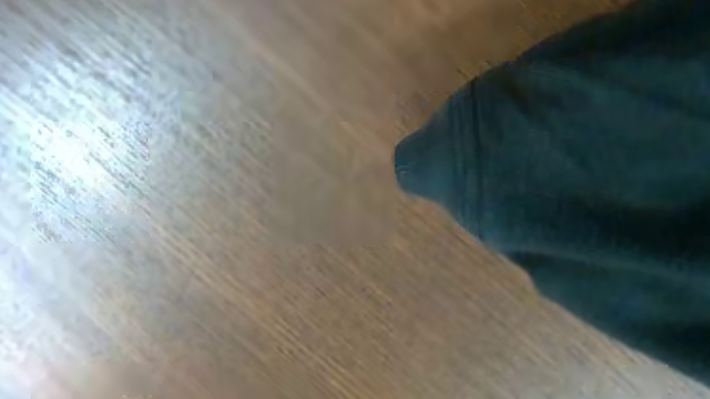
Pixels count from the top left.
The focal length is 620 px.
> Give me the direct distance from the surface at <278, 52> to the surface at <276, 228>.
5.6cm
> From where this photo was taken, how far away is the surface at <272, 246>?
Maybe 20.5cm.
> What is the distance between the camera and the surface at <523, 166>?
About 15.2cm.
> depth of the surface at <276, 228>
20.3cm or so.
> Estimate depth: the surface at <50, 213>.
It's 23.4cm away.
